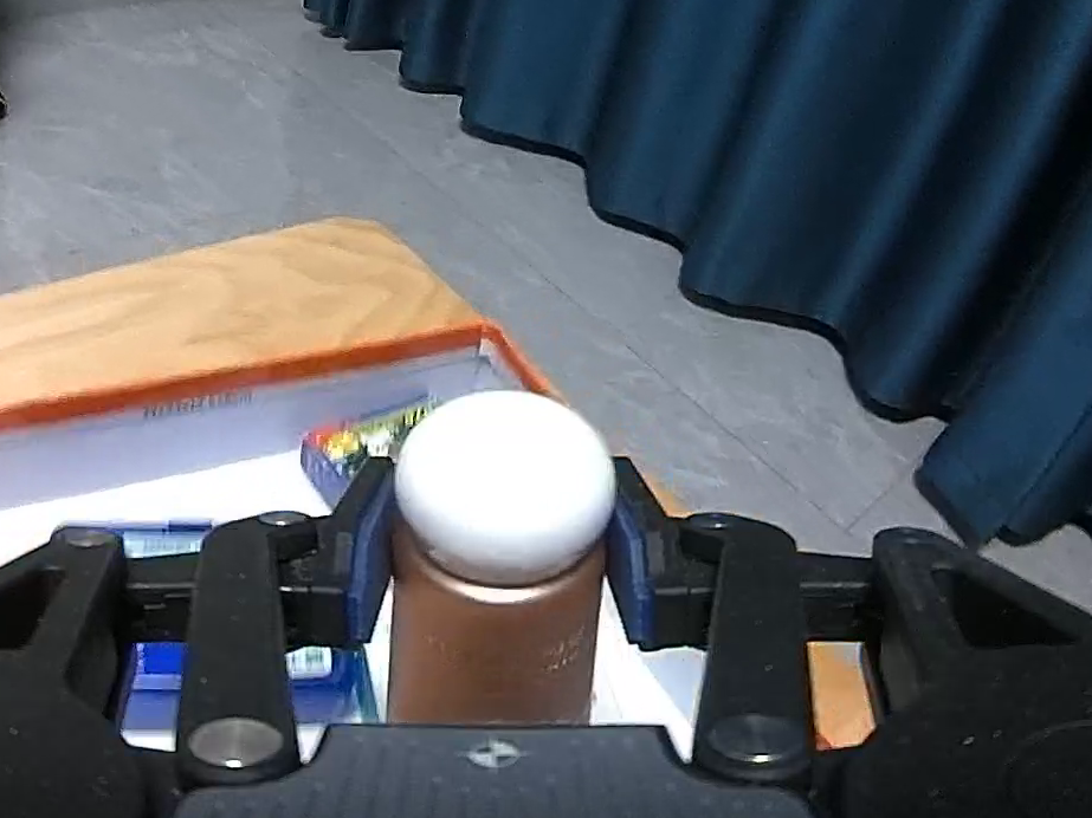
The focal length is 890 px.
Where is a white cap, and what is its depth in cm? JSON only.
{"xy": [505, 481], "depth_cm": 11.7}
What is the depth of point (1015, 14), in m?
0.82
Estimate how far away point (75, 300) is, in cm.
35.3
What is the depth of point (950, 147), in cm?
92.6
